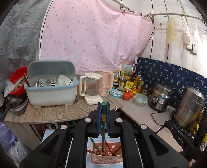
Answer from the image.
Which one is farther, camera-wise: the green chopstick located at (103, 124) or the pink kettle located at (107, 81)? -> The pink kettle is the farther one.
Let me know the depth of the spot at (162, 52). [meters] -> Close to 0.844 m.
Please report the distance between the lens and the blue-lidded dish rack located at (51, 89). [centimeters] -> 40.4 cm from the camera.
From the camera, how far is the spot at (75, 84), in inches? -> Roughly 20.0 in.
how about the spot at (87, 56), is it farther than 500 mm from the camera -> yes
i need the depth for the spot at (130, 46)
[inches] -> Somewhere near 37.4 in.
